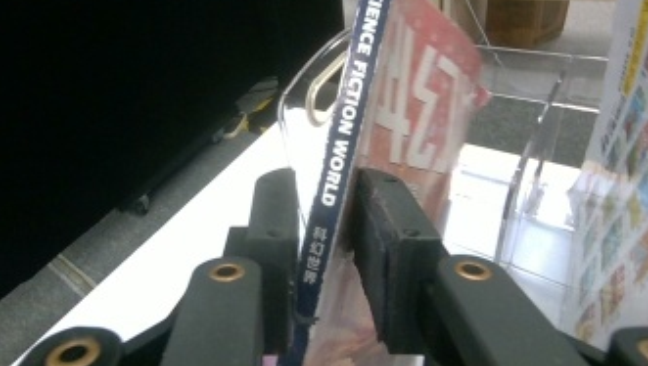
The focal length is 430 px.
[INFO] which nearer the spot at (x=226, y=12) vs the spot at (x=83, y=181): the spot at (x=83, y=181)
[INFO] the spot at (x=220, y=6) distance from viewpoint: 1.367m
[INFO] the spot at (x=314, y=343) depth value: 0.085m
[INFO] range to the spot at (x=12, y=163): 1.007m
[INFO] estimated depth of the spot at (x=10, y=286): 1.116m
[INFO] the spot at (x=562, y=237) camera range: 0.345m
